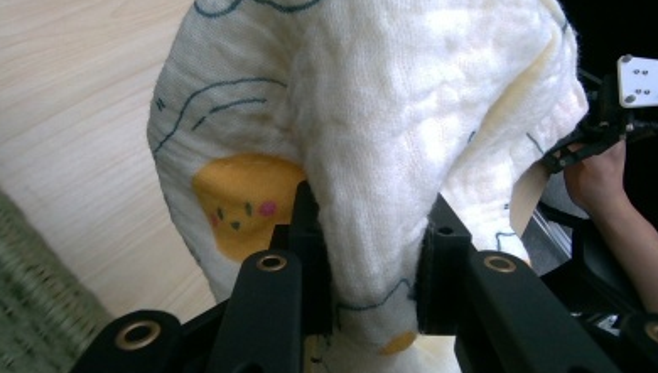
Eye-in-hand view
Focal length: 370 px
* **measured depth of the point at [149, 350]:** 2.2 inches
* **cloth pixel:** [370, 107]
